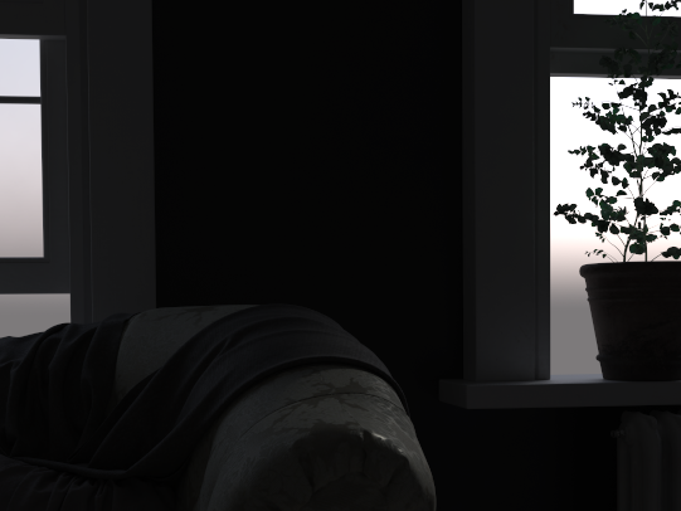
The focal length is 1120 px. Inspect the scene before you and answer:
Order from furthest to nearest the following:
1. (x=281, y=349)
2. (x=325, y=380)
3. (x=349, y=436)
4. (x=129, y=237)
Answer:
(x=129, y=237) → (x=281, y=349) → (x=325, y=380) → (x=349, y=436)

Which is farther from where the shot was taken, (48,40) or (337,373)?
(48,40)

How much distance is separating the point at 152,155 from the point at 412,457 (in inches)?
67.3

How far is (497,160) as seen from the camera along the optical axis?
3332 millimetres

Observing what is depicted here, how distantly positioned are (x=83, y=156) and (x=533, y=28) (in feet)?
4.46

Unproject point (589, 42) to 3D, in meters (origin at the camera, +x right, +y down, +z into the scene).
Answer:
(0.74, -0.63, 3.43)

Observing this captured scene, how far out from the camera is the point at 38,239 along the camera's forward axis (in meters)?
3.20

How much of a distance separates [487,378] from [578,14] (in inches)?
44.1

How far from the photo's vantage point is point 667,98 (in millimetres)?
3323

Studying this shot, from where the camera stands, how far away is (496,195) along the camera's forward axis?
131 inches

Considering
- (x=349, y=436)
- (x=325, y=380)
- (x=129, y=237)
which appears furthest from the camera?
(x=129, y=237)

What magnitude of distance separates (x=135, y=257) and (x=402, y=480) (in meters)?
1.67

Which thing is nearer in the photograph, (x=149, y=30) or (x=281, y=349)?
(x=281, y=349)

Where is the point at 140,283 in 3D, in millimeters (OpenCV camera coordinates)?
(-564, 80, 3133)

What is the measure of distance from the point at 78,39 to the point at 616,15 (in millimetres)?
1587

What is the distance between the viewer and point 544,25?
3.41 metres

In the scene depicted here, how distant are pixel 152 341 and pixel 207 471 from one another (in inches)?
20.6

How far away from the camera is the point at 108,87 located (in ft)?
10.3

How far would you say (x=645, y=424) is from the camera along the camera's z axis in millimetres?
3155

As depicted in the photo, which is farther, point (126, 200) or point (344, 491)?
point (126, 200)

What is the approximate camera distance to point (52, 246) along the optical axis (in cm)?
318

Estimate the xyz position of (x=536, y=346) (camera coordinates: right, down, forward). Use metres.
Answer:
(0.59, 0.28, 3.37)

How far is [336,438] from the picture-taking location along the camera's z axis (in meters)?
1.65
